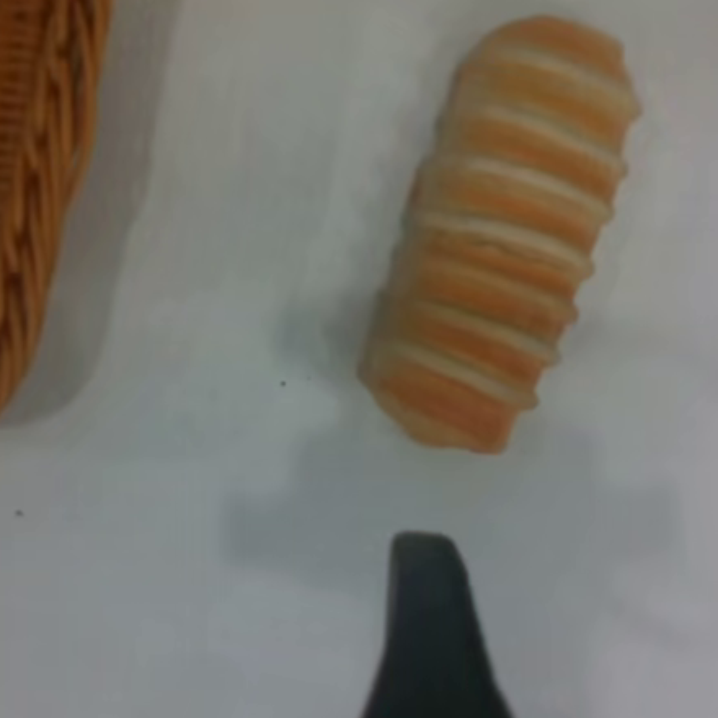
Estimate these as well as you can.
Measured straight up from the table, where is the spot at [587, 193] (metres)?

0.037

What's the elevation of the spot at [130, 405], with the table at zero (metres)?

0.000

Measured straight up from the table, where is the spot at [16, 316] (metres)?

0.091

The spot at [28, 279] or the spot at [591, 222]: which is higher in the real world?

spot at [28, 279]

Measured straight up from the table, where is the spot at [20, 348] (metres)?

0.089

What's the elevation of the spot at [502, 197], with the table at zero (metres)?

0.043

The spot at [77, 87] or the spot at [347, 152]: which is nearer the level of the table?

spot at [347, 152]

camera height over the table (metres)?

0.351

